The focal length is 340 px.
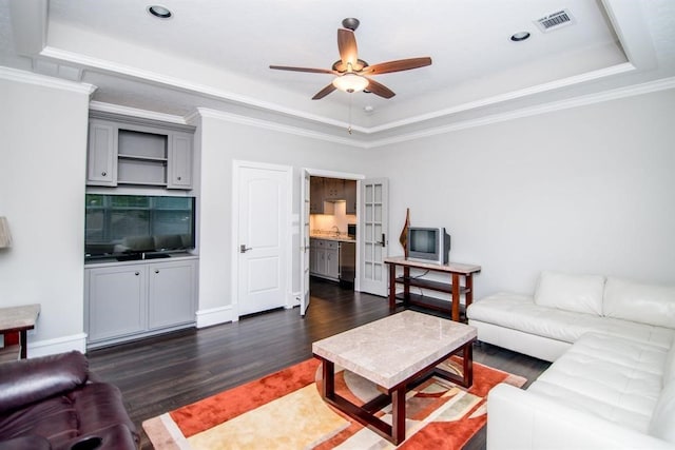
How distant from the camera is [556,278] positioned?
3.73 meters

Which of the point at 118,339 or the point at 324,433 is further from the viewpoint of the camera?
the point at 118,339

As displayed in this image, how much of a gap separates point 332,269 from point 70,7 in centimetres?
557

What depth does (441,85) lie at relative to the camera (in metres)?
4.34

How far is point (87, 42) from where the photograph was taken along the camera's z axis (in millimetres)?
3043

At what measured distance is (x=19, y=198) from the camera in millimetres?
3227

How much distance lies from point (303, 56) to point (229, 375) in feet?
10.6

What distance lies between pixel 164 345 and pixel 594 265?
4.95 metres

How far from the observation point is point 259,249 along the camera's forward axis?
16.1ft

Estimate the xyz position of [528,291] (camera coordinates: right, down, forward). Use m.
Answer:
(2.46, 0.85, 4.30)

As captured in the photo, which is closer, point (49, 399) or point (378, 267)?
point (49, 399)

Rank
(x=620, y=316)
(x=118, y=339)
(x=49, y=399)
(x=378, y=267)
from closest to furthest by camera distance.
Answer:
(x=49, y=399) < (x=620, y=316) < (x=118, y=339) < (x=378, y=267)

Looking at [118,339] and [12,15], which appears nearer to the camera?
[12,15]

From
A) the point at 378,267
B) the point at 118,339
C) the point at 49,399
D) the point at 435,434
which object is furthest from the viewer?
the point at 378,267

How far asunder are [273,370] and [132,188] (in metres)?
3.05

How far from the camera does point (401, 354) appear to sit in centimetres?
238

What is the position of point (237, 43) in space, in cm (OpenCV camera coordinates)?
(-97, -177, 328)

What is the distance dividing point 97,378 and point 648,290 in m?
4.54

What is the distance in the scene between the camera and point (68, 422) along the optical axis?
163cm

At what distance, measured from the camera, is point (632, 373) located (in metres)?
2.21

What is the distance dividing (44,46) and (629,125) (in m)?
5.66

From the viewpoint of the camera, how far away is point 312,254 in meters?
7.67

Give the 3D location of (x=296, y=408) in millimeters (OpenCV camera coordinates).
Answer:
(-301, 1362, 2488)
